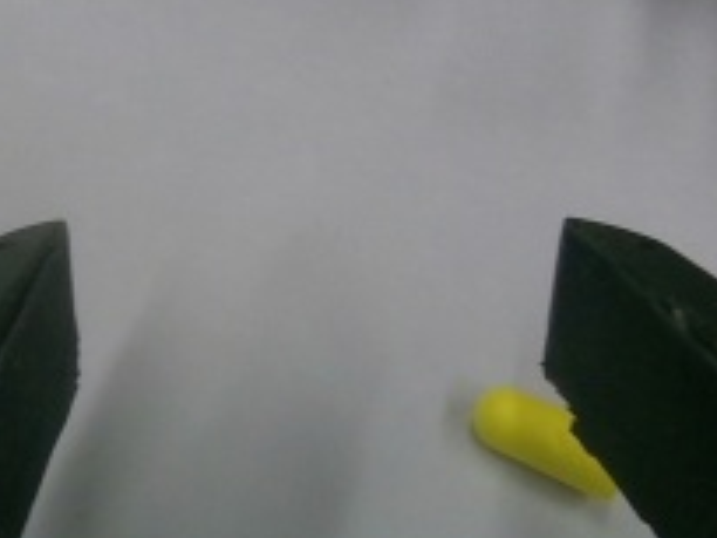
how far pixel (x=469, y=205) from pixel (x=669, y=117)
Use inches. No need to be exact.
Answer:
3
how far pixel (x=173, y=420) from pixel (x=637, y=388)
Use inches. No need to be exact.
Answer:
3
how far pixel (x=430, y=174) from pixel (x=50, y=237)
Use inches. No need to be exact.
Answer:
4
